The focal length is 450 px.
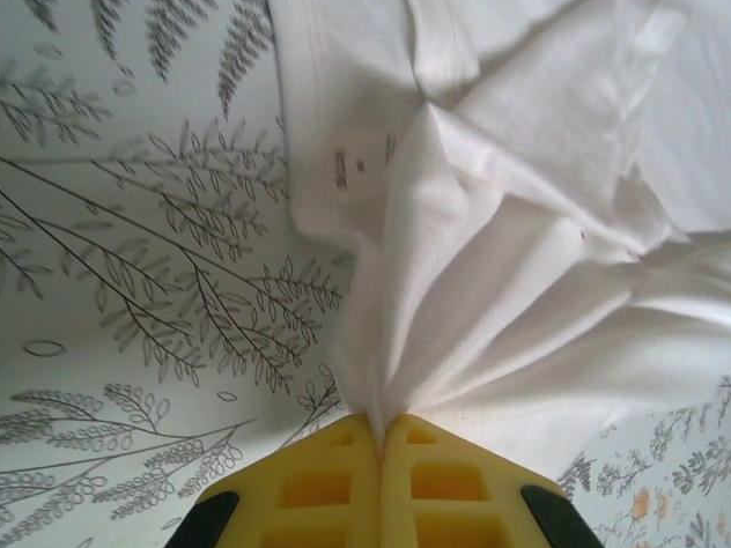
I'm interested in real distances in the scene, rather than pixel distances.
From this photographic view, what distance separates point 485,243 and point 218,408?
0.11 m

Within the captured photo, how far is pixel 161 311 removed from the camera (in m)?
0.12

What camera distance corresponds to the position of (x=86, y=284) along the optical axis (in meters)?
0.11

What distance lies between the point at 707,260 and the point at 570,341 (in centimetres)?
14.2

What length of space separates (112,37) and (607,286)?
220 mm

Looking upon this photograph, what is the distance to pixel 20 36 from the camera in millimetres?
106

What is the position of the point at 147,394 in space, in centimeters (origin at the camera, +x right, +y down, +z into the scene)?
(-5.8, 3.2, 12.1)

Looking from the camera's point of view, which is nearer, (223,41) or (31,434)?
(31,434)

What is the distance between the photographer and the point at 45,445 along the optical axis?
0.11 metres

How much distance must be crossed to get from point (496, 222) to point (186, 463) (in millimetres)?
138

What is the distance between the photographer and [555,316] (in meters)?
0.20

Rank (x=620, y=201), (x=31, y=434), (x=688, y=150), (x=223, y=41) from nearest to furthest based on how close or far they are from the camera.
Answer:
(x=31, y=434) < (x=223, y=41) < (x=620, y=201) < (x=688, y=150)

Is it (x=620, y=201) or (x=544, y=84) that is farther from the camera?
(x=620, y=201)

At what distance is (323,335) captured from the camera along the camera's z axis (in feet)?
0.49

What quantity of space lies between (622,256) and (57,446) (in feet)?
0.81

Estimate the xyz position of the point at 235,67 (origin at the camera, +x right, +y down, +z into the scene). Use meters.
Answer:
(-0.038, -0.061, 0.132)

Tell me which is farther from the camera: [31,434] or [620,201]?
[620,201]

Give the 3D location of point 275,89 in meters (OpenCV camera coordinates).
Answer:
(-0.028, -0.057, 0.139)

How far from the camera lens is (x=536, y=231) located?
189 mm

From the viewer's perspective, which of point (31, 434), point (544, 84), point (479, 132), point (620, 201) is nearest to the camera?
point (31, 434)

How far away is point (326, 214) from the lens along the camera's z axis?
0.15 m

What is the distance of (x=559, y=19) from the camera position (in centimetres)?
20.6

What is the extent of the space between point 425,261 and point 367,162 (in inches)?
1.84
